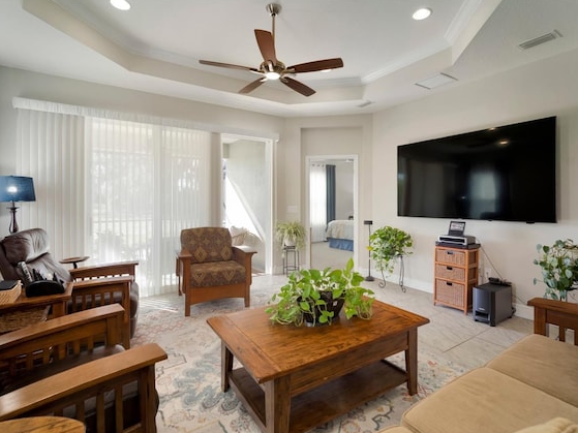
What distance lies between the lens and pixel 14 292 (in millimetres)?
1902

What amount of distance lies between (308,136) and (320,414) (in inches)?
172

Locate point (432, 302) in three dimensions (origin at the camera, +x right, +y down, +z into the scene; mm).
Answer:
(1821, 1085, 3655)

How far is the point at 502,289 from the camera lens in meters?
2.98

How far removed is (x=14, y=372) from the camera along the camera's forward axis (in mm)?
1403

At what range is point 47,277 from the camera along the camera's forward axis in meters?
2.22

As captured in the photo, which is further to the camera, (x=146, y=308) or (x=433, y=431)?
(x=146, y=308)

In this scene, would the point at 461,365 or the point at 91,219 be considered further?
the point at 91,219

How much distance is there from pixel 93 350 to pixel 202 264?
211 centimetres

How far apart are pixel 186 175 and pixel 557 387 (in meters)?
4.17

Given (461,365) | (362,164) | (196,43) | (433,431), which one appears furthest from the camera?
(362,164)

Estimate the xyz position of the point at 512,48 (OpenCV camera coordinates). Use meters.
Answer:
(2.10, -1.59, 2.70)

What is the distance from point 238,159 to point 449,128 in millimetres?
4037

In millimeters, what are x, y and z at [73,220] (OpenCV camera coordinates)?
(-2538, 48, 3500)

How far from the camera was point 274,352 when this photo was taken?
58.6 inches

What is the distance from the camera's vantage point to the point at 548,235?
2.92m

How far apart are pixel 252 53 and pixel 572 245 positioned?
3776 mm

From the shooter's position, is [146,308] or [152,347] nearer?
[152,347]

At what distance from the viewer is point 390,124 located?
453cm

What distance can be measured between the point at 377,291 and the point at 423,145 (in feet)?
7.01

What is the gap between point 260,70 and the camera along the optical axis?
2.61 meters

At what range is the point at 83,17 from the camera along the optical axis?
269 centimetres

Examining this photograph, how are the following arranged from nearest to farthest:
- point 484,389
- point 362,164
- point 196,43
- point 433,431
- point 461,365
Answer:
point 433,431 < point 484,389 < point 461,365 < point 196,43 < point 362,164
